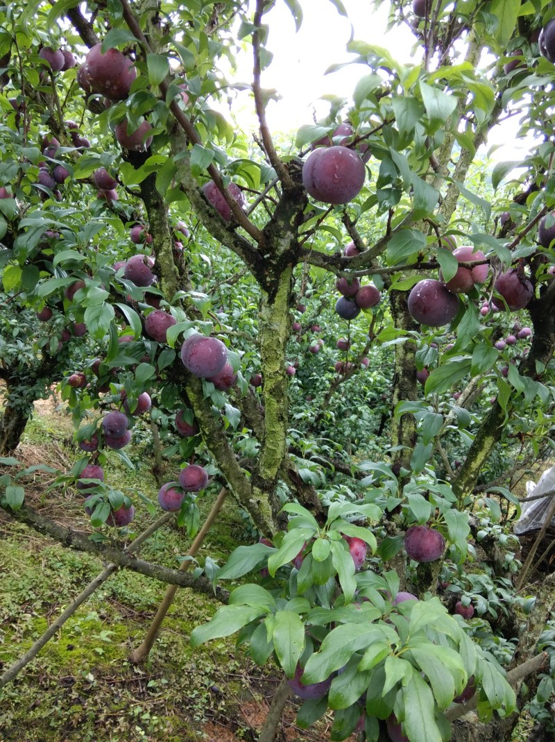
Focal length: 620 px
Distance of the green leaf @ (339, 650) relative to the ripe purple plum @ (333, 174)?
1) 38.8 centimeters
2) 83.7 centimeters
1) 38.8 centimeters

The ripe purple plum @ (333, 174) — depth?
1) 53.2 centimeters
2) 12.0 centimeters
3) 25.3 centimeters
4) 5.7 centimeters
1) 53.2 centimeters

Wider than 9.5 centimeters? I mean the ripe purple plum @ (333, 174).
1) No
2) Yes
1) No

